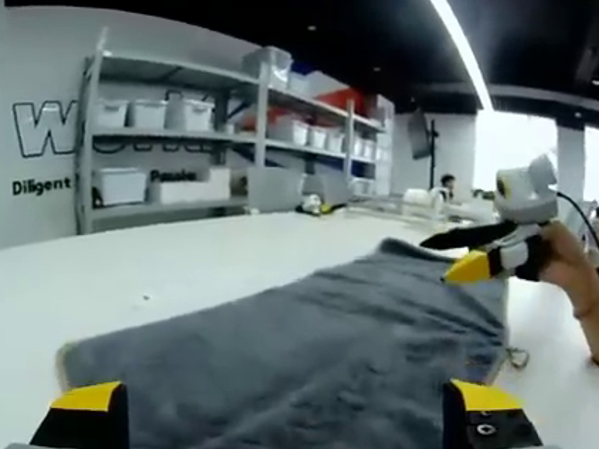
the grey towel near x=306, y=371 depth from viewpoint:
0.24 m
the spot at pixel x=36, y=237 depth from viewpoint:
1.72 m
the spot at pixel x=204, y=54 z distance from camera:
2.73 m
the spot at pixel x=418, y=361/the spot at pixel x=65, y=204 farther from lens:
the spot at pixel x=65, y=204
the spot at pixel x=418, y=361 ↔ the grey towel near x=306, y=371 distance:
0.11 m
